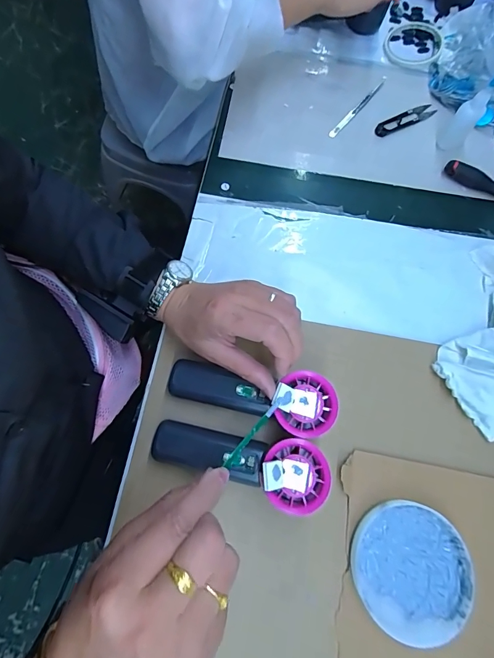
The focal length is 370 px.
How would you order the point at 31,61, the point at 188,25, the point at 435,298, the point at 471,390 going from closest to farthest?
1. the point at 188,25
2. the point at 471,390
3. the point at 435,298
4. the point at 31,61

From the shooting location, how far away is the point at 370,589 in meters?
0.36

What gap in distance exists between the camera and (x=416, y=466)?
389 mm

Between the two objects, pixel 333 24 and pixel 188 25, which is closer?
pixel 188 25

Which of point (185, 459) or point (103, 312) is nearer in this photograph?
point (185, 459)

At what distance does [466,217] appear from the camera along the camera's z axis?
0.47 meters

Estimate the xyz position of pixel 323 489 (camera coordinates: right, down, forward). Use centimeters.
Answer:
(6.3, 12.9, 33.1)

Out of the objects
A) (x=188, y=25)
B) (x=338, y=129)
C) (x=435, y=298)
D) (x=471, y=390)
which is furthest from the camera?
(x=338, y=129)

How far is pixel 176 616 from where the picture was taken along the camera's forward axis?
21.7 centimetres

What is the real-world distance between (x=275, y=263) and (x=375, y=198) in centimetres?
16.2

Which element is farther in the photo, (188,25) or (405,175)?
(405,175)

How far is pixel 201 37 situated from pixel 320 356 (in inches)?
13.62

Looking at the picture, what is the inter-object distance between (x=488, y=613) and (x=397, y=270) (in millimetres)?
328

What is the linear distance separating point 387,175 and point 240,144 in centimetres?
20.0

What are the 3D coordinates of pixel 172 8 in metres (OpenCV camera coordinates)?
(-0.071, -0.307, 0.314)

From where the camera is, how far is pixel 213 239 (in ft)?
1.43

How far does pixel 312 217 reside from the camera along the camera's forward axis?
453mm

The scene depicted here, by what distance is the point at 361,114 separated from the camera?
0.49 m

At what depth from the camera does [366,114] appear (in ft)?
1.62

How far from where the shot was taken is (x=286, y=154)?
470 millimetres

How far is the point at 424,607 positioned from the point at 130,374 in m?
0.37

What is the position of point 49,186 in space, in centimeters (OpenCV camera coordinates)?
(-18.9, -13.7, 33.4)

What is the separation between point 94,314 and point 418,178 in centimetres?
43.9
